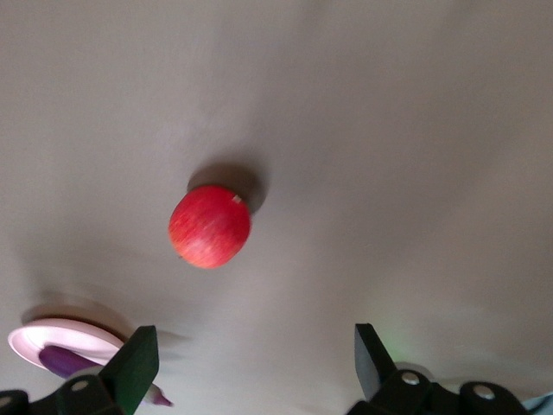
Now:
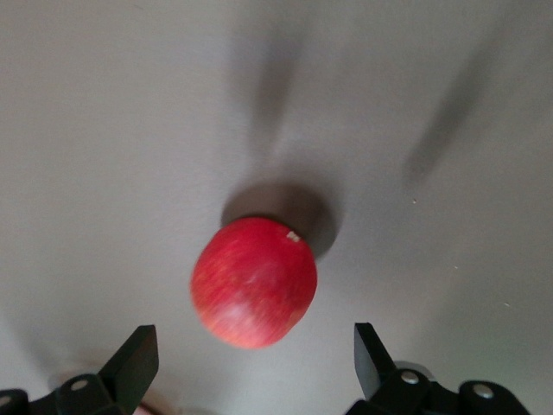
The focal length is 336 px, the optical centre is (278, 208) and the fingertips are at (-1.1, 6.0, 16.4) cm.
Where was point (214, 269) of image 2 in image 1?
[187, 218]
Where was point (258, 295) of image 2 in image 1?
[214, 234]
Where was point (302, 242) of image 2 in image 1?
[242, 202]
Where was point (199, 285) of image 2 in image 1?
[176, 228]
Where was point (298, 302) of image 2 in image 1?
[239, 238]
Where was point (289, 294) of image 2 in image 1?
[233, 233]
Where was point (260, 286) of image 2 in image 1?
[216, 228]
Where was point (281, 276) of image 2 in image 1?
[228, 222]
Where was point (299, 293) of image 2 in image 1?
[240, 233]
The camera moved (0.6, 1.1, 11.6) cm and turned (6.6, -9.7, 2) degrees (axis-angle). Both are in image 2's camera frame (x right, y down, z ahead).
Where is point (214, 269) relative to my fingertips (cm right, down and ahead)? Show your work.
Same point in image 1: (187, 218)
Lens distortion: small
With the camera's turn undone = (187, 218) rotated by (-6.6, 9.7, -2) degrees = (246, 258)
Disparity in x = 246 − 214 = 32 px
Pixels from centre = 246 − 278 = -32 px
Depth = (focal length × move right − pixels from centre × move ahead) ÷ disparity = (336 × 0.6 − (-32) × 11.6) ÷ 32 = (201.6 − (-371.2)) ÷ 32 = 572.8 ÷ 32 = 17.9 cm
Right of the camera = (x − centre x) × depth ÷ focal length = (214 − 278) × 17.9 ÷ 336 = -3.4 cm
Down from the camera = (y − centre y) × depth ÷ focal length = (269 − 208) × 17.9 ÷ 336 = 3.2 cm
Offset = (right, down, depth) − fingertips = (-3.4, 3.2, 17.9) − (-1.1, 6.0, 16.4) = (-2.3, -2.8, 1.5) cm
Would the fingertips close on that exact spot? no
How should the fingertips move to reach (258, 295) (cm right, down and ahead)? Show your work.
Same point in image 1: (214, 234)
Lens distortion: small
With the camera's turn undone = (214, 234) rotated by (-6.6, 9.7, -2) degrees = (273, 274)
Disparity in y = 274 − 295 = -21 px
Pixels from centre = 274 − 208 = 66 px
Depth = (focal length × move down − pixels from centre × move ahead) ÷ disparity = (336 × 1.1 − 66 × 11.6) ÷ (-21) = (369.6 − 765.6) ÷ (-21) = -396 ÷ (-21) = 18.9 cm
Right of the camera = (x − centre x) × depth ÷ focal length = (258 − 278) × 18.9 ÷ 336 = -1.1 cm
Down from the camera = (y − centre y) × depth ÷ focal length = (295 − 208) × 18.9 ÷ 336 = 4.9 cm
Offset = (right, down, depth) − fingertips = (-1.1, 4.9, 18.9) − (-1.1, 6.0, 16.4) = (0.0, -1.1, 2.5) cm
Would the fingertips close on that exact spot? no
